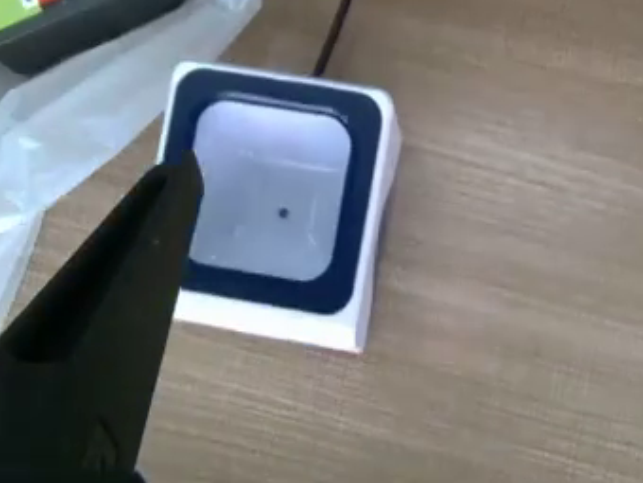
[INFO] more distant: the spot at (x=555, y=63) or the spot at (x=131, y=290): the spot at (x=555, y=63)
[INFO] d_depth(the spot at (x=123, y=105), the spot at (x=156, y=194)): 0.17 m
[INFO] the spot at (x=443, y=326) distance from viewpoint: 0.30 m
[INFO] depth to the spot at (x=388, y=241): 0.31 m
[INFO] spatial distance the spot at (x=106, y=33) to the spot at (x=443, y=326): 0.22 m
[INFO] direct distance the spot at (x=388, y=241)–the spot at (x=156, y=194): 0.21 m
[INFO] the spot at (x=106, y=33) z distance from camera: 0.32 m
